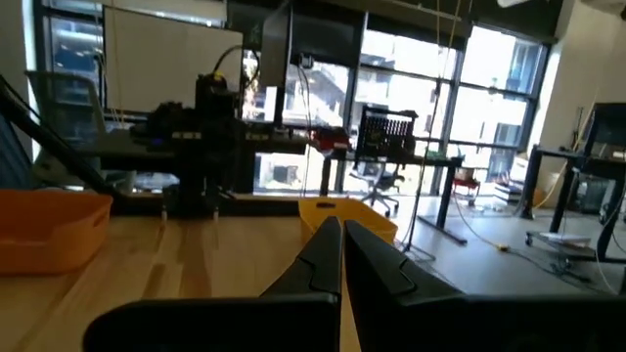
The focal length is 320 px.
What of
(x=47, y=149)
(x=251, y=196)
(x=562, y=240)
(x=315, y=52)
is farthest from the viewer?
(x=315, y=52)

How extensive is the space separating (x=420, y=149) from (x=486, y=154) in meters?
2.407

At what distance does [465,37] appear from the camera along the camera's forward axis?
420.6 centimetres

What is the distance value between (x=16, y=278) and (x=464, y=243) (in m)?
3.316

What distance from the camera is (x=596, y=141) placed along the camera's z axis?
264.4 cm

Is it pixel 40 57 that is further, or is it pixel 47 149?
pixel 40 57

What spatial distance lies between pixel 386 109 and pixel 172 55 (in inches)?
79.85

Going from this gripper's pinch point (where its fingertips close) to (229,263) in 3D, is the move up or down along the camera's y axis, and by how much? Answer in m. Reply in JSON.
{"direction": "down", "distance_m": 0.128}

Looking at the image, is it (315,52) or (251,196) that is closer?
(251,196)

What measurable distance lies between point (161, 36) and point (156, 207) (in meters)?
2.771

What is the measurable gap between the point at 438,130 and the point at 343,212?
410.8 centimetres

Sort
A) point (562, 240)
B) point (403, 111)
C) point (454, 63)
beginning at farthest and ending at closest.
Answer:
point (454, 63), point (562, 240), point (403, 111)

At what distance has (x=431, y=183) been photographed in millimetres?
4198

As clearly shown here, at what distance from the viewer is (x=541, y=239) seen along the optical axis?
10.327ft

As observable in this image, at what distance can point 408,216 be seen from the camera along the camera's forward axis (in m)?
3.738

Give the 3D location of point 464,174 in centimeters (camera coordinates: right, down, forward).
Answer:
(202.5, -2.5, 440.9)

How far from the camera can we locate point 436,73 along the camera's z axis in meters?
4.188

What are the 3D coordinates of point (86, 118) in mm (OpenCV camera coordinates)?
(-1563, -386, 2104)

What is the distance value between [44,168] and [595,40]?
6.411 m

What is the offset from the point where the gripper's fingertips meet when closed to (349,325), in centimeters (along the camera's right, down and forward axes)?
(2.9, 17.6, 30.3)

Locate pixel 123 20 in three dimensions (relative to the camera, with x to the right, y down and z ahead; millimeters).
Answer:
(-1750, -1399, 2803)

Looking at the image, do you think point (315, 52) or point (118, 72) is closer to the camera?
point (118, 72)

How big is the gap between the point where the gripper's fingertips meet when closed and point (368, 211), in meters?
0.568

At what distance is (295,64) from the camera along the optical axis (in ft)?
4.642

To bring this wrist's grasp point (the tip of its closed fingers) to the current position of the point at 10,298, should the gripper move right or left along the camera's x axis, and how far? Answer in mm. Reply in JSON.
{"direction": "left", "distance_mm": 386}

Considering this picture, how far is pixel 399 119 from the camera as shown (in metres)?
2.575

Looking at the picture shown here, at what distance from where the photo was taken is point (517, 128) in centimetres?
476.4
